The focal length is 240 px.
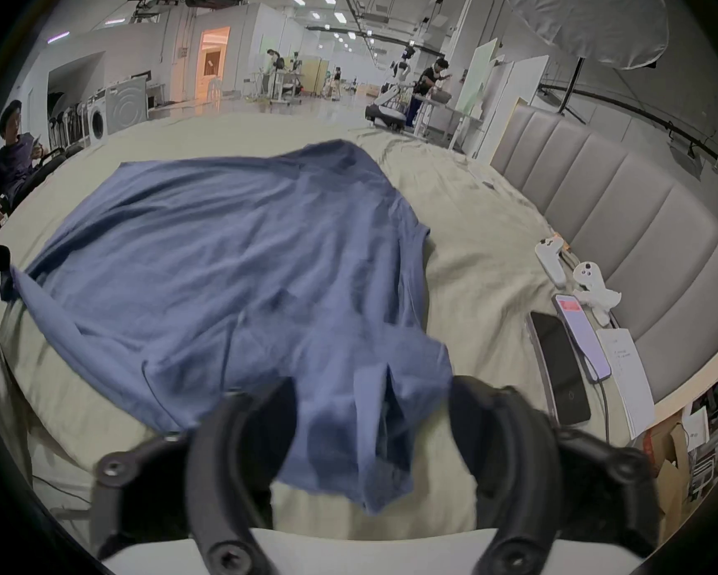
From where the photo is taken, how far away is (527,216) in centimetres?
53.0

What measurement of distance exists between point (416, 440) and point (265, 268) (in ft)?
0.699

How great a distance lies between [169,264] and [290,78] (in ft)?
23.060

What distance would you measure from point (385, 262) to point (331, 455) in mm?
210

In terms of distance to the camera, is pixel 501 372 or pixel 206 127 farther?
pixel 206 127

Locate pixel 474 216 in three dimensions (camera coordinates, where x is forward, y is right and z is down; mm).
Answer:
(431, 237, -146)

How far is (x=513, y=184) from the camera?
28.34 inches

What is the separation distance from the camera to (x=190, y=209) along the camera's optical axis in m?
0.273

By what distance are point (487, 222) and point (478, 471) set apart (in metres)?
0.471

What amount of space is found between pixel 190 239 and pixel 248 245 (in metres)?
0.079

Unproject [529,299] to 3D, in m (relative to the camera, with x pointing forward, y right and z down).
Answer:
(0.292, 0.254, 0.020)

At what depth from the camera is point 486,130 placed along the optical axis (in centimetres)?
250.7

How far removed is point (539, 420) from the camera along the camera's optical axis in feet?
0.179

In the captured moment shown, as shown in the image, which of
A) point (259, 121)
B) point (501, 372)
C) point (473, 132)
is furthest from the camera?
point (473, 132)

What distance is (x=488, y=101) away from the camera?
2.424 metres

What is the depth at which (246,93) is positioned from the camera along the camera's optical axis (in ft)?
14.276

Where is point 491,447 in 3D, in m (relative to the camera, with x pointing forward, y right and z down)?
(0.060, 0.044, 0.056)

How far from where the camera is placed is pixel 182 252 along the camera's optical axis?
22.2 centimetres

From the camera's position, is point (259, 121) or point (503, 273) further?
point (259, 121)

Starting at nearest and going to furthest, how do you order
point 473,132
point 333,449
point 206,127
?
point 333,449, point 206,127, point 473,132

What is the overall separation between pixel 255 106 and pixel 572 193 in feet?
18.055

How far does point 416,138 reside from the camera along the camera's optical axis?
326.1cm

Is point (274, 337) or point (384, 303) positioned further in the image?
point (384, 303)
